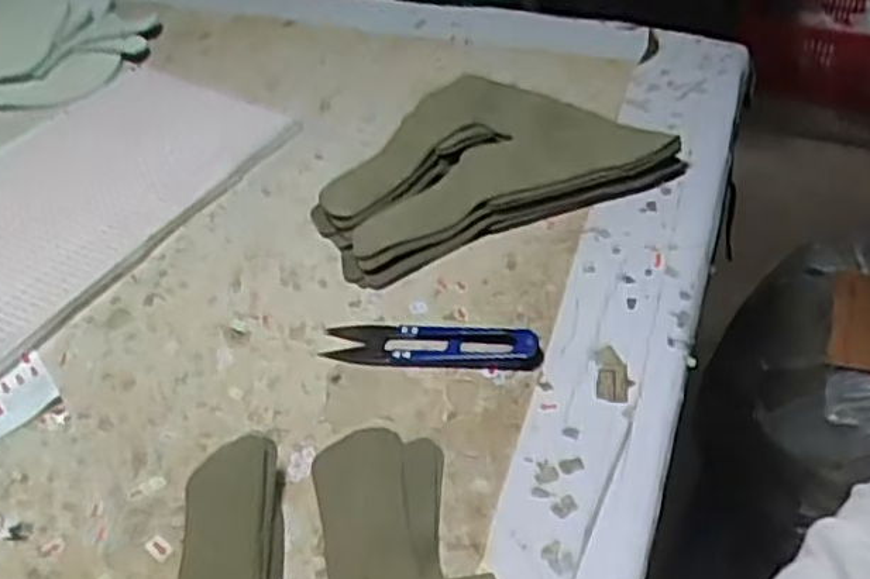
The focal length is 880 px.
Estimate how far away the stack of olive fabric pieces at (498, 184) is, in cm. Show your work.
Endpoints: (342, 261), (679, 136)
Physical size ≈ 20.6 cm
Size in the image = √((679 - 342)² + (261 - 136)²) = 359 px
Depth = focal length · physical size / size in the image = 880 · 20.6 / 359 = 50.5 cm
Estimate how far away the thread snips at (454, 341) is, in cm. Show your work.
Endpoints: (324, 352), (543, 359)
Physical size ≈ 10.3 cm
Size in the image = √((543 - 324)² + (359 - 352)²) = 219 px
Depth = focal length · physical size / size in the image = 880 · 10.3 / 219 = 41.4 cm
